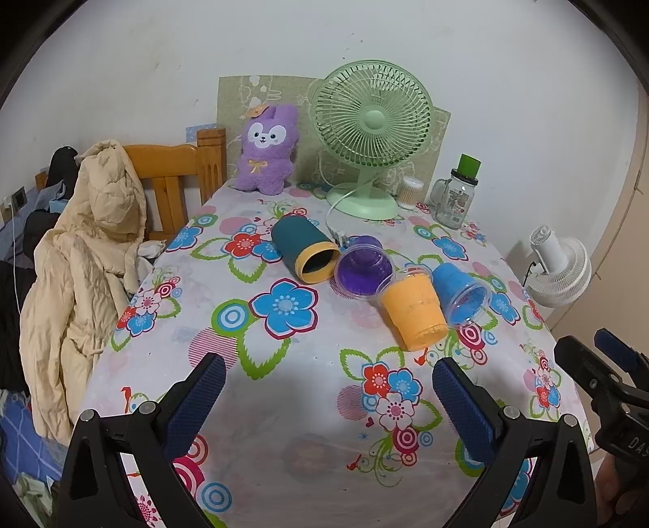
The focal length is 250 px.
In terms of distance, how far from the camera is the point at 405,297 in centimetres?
26.6

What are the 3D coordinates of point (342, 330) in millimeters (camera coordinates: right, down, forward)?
(18, 55, 290)

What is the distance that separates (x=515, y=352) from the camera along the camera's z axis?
290 millimetres

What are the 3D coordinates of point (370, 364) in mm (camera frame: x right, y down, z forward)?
(47, 88, 259)

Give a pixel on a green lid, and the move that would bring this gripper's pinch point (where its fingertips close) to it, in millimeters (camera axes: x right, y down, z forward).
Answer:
(468, 166), offset (329, -306, 333)

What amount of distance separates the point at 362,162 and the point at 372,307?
278mm

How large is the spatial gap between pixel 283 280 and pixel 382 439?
234 millimetres

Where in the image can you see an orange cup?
(414, 311)

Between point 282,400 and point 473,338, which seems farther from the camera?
point 473,338

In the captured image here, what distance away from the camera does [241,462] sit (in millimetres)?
164

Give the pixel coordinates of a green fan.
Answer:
(371,134)

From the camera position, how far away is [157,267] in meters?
0.319

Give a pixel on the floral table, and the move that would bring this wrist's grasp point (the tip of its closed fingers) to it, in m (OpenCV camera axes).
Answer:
(284, 406), offset (-0.040, 0.081, 0.081)

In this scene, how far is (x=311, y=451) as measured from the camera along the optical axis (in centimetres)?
18.3

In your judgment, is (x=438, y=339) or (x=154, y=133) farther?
(x=154, y=133)

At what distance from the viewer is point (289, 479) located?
0.524 ft

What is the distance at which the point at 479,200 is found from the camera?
0.647 metres

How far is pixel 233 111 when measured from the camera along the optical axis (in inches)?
19.16

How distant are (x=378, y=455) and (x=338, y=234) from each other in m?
0.333

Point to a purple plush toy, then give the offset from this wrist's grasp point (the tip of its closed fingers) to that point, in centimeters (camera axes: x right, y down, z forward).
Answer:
[266, 150], offset (-13.3, -32.5, 34.9)

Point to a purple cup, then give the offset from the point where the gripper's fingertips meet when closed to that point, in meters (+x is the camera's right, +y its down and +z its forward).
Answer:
(363,268), offset (0.055, -0.057, 0.237)

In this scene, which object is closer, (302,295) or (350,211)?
(302,295)

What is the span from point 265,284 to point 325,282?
0.082m
